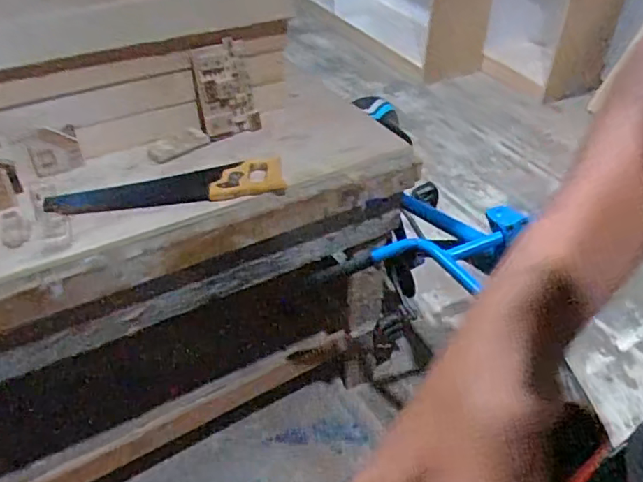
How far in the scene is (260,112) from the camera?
120.1cm

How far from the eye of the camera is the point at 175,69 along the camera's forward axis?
1.08m

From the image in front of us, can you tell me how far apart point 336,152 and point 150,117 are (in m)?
0.38

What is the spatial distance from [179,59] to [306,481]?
39.48 inches

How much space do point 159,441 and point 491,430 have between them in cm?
122.2

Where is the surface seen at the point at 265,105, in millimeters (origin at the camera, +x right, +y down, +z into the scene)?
(-122, -292, 1209)

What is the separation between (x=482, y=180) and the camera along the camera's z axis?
2.46m

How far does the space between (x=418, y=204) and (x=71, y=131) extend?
712mm

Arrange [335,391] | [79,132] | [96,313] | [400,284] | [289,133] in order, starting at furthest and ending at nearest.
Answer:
[335,391] > [400,284] > [289,133] > [79,132] > [96,313]

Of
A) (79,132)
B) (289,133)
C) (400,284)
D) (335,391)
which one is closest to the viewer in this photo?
(79,132)

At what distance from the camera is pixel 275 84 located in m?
1.23

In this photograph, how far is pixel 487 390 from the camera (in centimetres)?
19.7

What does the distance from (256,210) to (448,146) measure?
1957 millimetres

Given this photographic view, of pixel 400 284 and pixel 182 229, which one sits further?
pixel 400 284

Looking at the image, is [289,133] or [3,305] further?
[289,133]

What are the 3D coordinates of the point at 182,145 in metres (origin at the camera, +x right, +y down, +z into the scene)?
(-0.272, -0.187, 1.096)

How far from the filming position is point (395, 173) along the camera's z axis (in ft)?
3.59

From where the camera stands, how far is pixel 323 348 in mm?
1444

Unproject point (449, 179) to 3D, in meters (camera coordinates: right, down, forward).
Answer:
(0.540, -0.257, 2.355)

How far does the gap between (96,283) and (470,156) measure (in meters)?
2.12

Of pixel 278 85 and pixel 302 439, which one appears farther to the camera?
pixel 302 439

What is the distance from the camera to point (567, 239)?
0.745 ft

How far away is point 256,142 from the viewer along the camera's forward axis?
1.15 m
